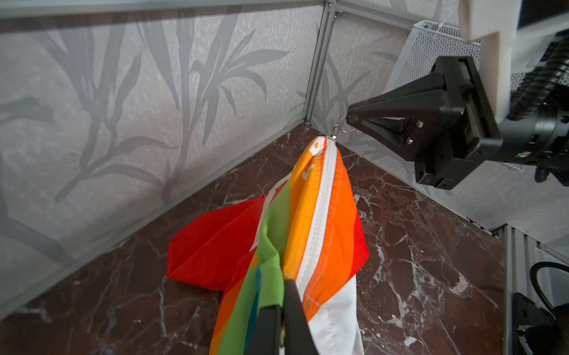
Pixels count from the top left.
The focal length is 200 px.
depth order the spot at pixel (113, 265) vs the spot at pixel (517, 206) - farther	The spot at pixel (517, 206).
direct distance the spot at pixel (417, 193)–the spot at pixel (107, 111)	31.2 inches.
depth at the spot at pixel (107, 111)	13.0 inches.
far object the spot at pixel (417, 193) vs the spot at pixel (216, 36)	The spot at pixel (417, 193).
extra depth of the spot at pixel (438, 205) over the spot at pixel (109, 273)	8.8 inches.
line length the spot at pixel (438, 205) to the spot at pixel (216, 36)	28.9 inches.
